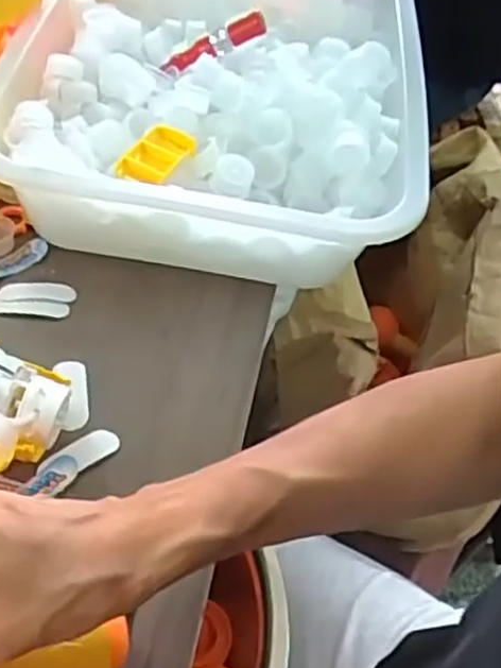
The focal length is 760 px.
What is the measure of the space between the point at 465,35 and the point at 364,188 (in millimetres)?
558

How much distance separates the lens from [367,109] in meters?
0.543

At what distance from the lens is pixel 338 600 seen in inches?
22.05

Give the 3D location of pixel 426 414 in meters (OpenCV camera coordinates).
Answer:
(0.080, 0.037, 0.351)

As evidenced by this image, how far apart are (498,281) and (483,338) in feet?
0.240

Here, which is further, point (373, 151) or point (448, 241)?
point (448, 241)

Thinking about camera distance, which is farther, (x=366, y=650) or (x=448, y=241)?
(x=448, y=241)

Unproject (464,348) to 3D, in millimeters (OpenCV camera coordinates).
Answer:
(199, 14, 720)

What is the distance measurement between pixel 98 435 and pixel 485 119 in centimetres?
94.4

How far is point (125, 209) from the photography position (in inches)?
18.15

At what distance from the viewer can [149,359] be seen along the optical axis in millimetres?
484

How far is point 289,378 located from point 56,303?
0.333 meters

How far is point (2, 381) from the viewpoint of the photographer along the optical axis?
1.317 ft

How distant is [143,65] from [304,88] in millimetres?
137

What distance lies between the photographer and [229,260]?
51.1cm

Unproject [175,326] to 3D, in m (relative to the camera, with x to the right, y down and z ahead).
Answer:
(-0.050, -0.005, 0.505)

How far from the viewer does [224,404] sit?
47.0 centimetres

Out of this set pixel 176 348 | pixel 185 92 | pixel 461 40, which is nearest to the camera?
pixel 176 348

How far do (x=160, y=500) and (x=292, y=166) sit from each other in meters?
0.315

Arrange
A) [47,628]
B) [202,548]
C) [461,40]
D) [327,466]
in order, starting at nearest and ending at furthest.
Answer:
[47,628], [202,548], [327,466], [461,40]

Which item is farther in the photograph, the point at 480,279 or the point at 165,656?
the point at 480,279

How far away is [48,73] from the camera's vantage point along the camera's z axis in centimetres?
55.6

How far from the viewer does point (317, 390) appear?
735 mm
